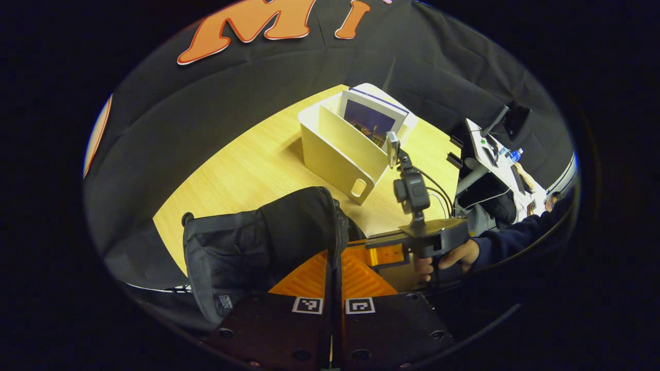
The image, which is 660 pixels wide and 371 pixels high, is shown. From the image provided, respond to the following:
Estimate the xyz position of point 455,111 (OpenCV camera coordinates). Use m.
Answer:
(0.939, -0.653, 0.824)

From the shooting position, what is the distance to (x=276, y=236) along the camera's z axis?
311mm

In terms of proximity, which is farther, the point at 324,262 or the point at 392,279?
the point at 392,279

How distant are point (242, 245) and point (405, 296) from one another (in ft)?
1.070

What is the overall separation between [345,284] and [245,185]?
0.428 metres

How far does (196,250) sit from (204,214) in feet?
0.516

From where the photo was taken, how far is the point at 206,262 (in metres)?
0.237

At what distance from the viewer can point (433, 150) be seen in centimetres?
59.3

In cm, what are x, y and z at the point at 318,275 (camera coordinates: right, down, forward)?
(-0.7, 6.6, 9.6)

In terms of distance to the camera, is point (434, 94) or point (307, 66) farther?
point (434, 94)

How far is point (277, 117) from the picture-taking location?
0.569 m

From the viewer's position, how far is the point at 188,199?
37.7cm

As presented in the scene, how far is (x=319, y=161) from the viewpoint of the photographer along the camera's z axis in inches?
15.71

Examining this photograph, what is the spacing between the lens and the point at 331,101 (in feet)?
1.283

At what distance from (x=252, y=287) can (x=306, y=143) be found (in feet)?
1.263

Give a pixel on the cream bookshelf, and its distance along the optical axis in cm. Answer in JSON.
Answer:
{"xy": [334, 154], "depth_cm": 33.5}

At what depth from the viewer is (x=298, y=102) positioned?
24.57 inches

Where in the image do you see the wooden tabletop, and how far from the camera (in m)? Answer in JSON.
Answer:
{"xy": [247, 164], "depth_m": 0.461}

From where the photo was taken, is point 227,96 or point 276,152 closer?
point 227,96
